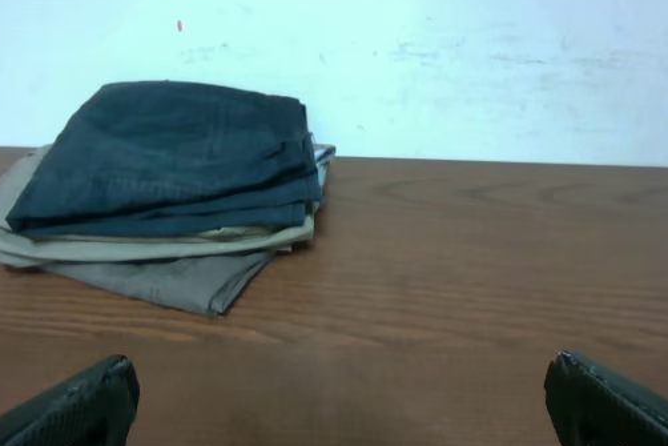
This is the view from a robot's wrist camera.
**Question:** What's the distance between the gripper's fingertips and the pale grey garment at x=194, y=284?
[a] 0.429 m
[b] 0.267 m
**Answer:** [b]

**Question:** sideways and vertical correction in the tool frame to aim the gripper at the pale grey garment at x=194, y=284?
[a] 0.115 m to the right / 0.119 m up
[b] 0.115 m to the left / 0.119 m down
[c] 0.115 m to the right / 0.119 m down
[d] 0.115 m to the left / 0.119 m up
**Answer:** [b]

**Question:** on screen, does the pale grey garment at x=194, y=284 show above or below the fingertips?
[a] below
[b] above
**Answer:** [b]

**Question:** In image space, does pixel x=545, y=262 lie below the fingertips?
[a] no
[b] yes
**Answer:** [a]

